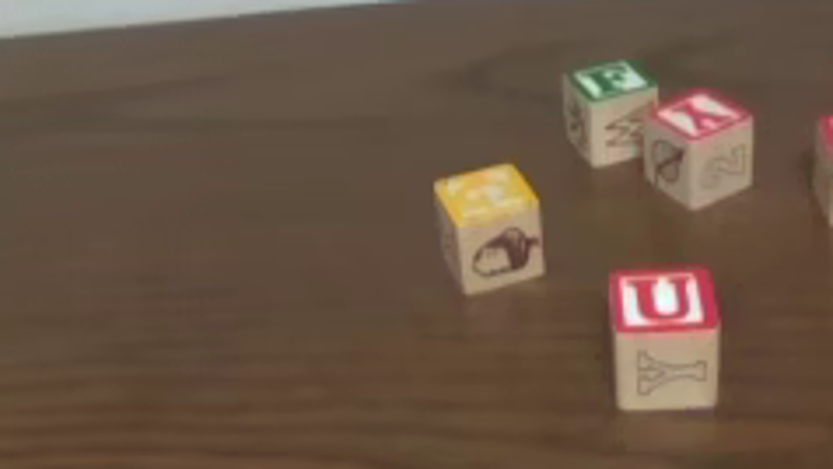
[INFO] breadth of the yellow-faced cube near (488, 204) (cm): 3.4
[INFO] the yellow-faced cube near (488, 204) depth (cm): 38.7
